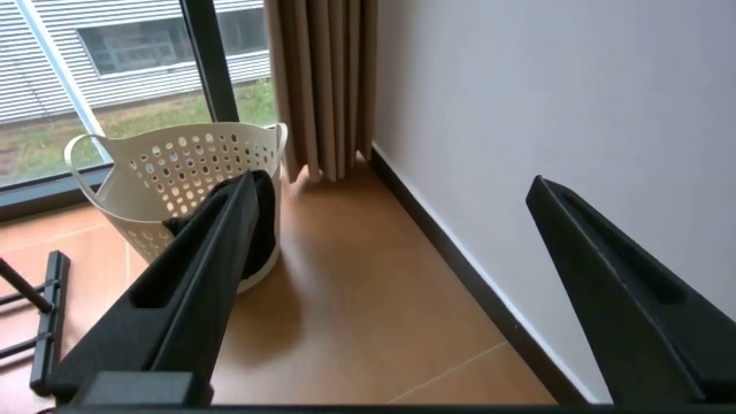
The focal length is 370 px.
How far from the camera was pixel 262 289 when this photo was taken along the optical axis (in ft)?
4.047
